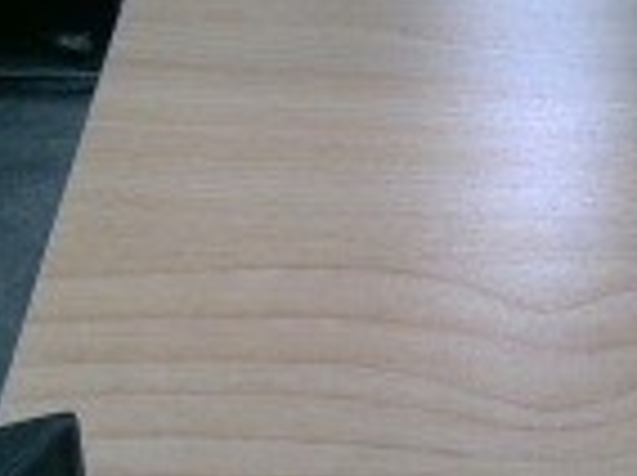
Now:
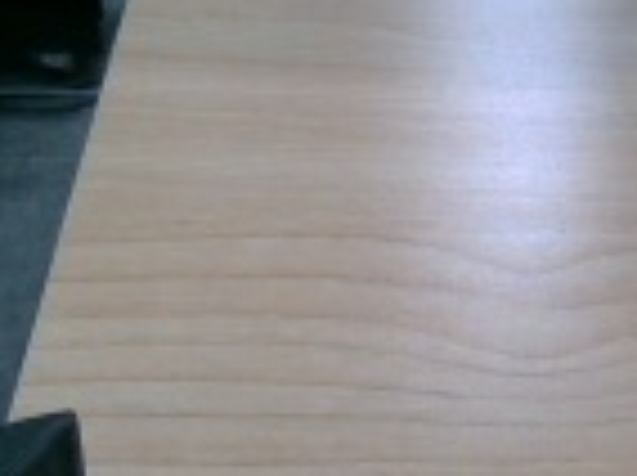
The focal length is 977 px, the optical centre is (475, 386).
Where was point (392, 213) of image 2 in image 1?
[400, 241]
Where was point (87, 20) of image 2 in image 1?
[105, 0]
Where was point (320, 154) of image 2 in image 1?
[324, 175]
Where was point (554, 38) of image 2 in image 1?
[576, 41]
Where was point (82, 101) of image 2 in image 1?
[100, 83]
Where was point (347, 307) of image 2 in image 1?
[349, 350]
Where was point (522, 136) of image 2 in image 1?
[541, 153]
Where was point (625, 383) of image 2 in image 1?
out of view
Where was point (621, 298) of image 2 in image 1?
out of view
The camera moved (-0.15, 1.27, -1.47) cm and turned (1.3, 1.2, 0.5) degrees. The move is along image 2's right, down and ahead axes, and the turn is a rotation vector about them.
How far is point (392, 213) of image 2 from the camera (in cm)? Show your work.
Match in image 1: (400, 241)
Lens distortion: small
Corrected for the turn = (400, 241) rotated by (-1.3, -1.2, -0.5) degrees = (378, 264)
Parallax in y = 264 - 213 = 51 px
Pixels from centre = 264 - 386 = -122 px
Depth = (focal length * move down - pixels from centre * move ahead) / parallax = (977 * 1.27 - (-122) * (-1.47)) / 51 = (1240.79 - 179.34) / 51 = 1061.45 / 51 = 20.8 cm
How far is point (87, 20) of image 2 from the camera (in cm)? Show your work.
Match in image 1: (105, 0)
Lens distortion: small
Corrected for the turn = (105, 0) rotated by (-1.3, -1.2, -0.5) degrees = (81, 26)
Parallax in x = 81 - 87 = -6 px, too small to triangulate
Estimated depth: about 148.2 cm
